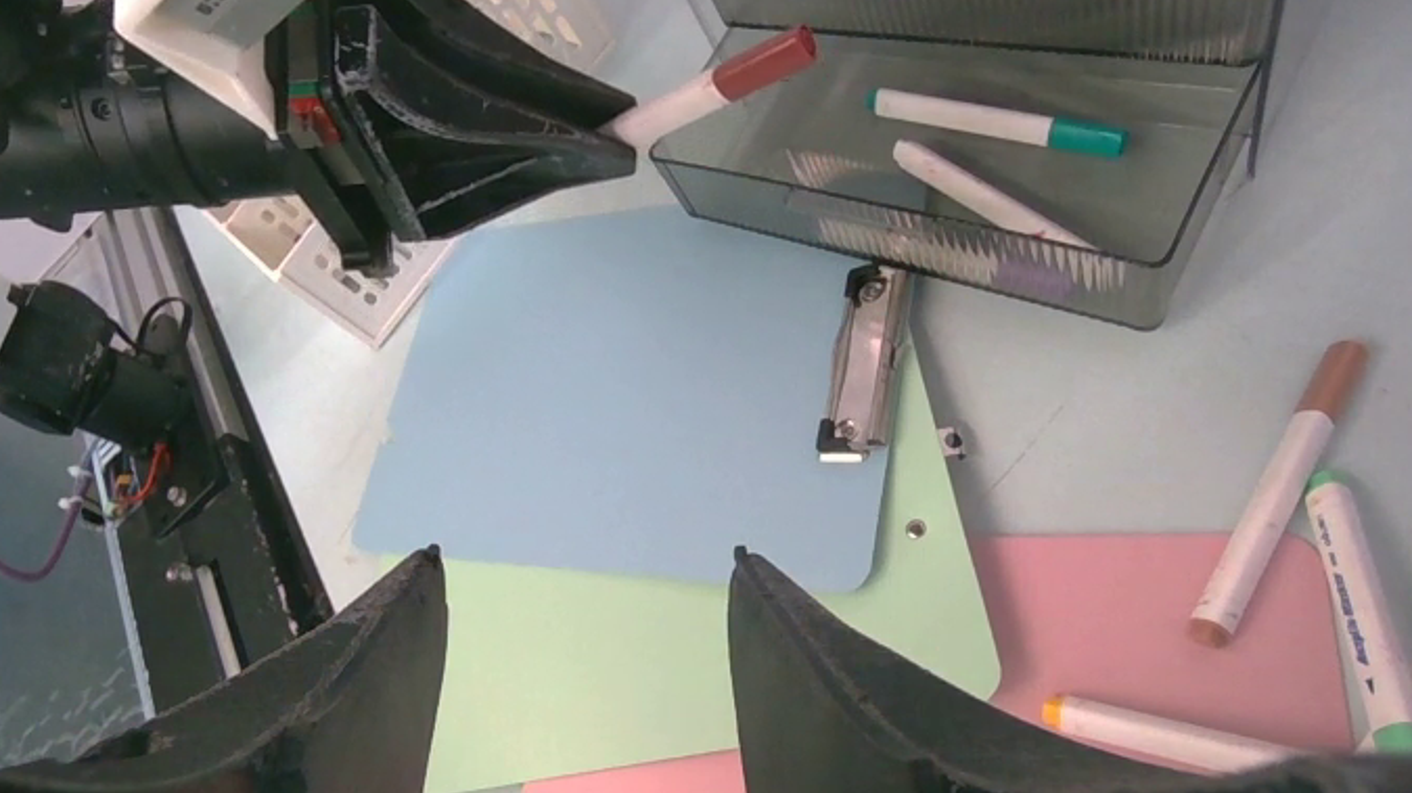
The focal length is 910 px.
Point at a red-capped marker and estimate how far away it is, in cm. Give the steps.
Pixel: (781, 57)
Endpoints: (618, 138), (815, 39)
Apparent span = sqrt((815 - 618)^2 + (138 - 39)^2) = 220 px
True span ≈ 7.0 cm
Depth = focal length * true span / apparent span = 910 * 7.0 / 220 = 29.0 cm
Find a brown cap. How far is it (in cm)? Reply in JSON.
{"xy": [1341, 363], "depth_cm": 31.9}
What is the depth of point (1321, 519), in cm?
30.5
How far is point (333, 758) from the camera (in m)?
0.084
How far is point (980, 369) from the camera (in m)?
0.392
